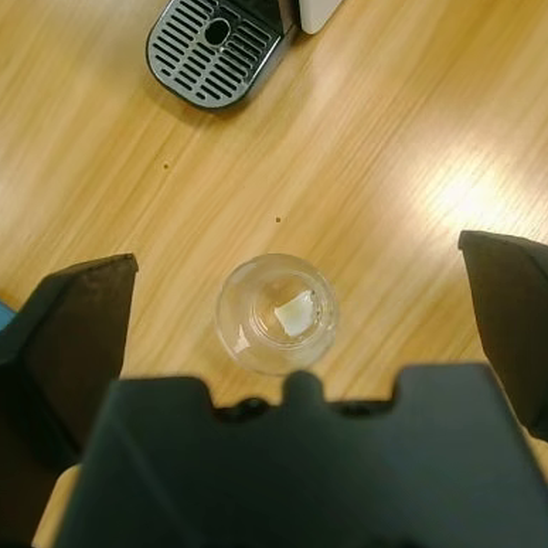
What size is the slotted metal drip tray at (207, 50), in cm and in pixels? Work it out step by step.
Real span ≈ 8.2 cm
Opposite edges: (159, 20), (254, 80)
Span in pixels = √((254 - 159)² + (80 - 20)²) = 112 px
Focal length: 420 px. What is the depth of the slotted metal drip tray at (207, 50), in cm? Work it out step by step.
Depth = focal length · real span / span in pixels = 420 · 8.2 / 112 = 30.7 cm
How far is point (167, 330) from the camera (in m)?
0.327
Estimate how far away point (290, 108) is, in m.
0.321
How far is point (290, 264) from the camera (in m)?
0.316
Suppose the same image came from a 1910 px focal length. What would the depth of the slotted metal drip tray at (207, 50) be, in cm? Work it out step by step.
Depth = focal length · real span / span in pixels = 1910 · 8.2 / 112 = 139.8 cm
